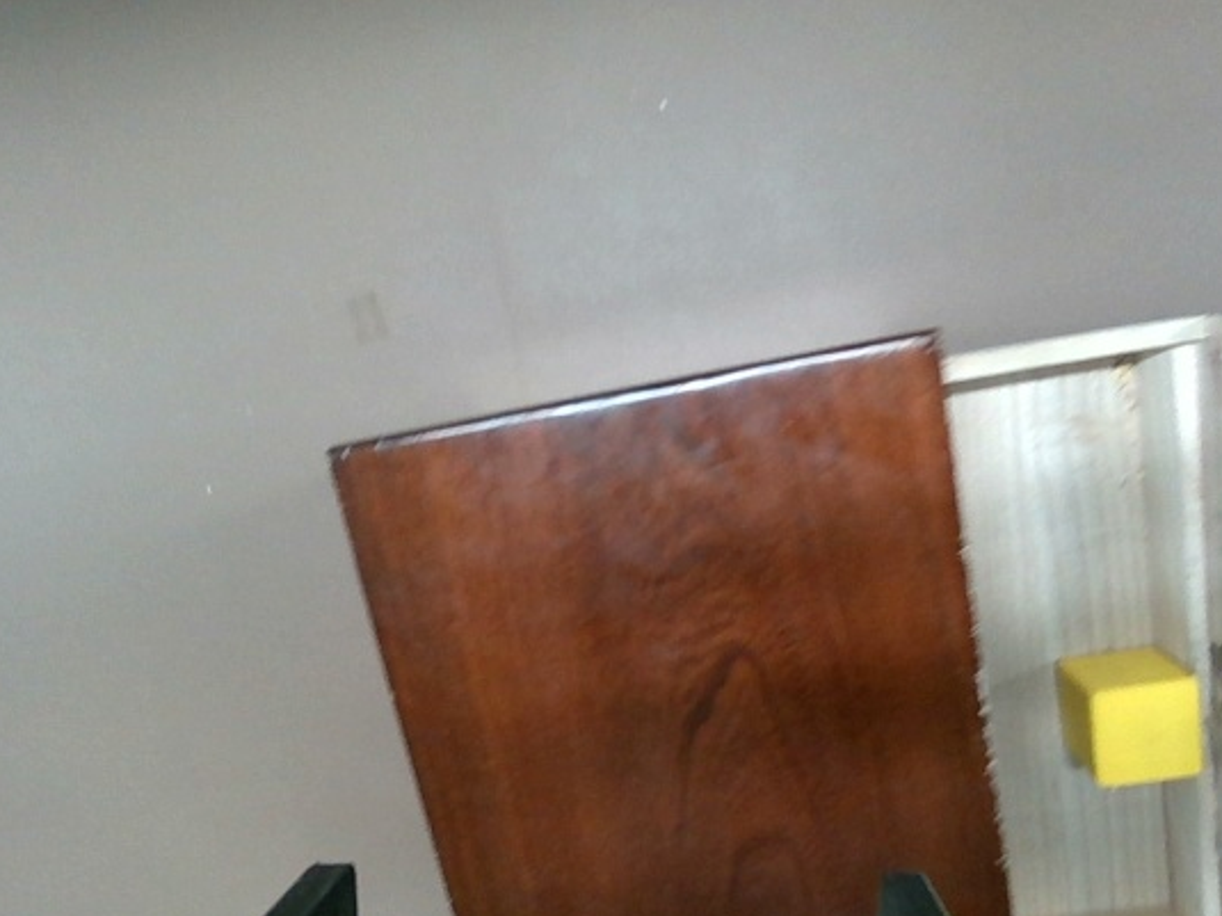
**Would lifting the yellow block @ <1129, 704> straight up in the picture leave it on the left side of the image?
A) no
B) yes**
A

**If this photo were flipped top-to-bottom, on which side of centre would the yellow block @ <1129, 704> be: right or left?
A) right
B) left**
A

